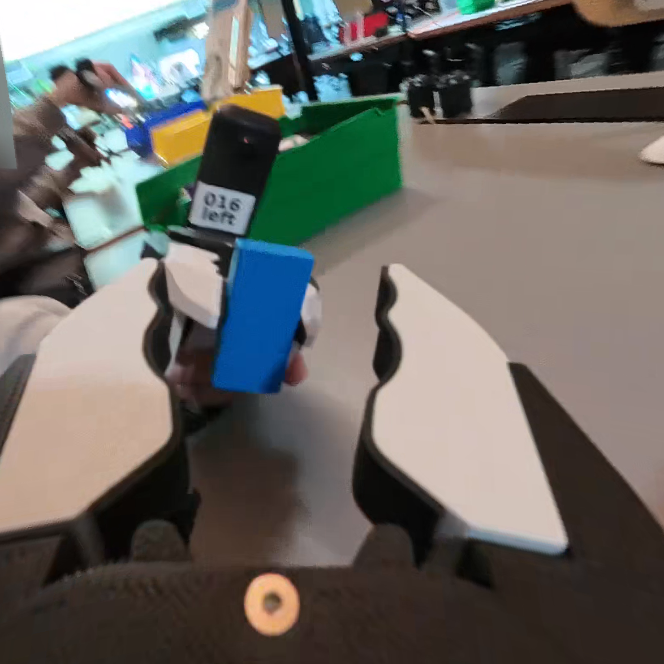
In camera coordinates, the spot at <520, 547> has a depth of 2.7 inches.
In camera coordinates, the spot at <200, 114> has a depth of 41.7 inches.
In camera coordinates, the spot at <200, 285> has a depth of 7.0 inches.
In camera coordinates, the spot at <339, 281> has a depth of 16.3 inches.
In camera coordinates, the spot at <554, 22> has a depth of 68.5 inches.
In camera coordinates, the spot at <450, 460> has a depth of 3.0 inches.
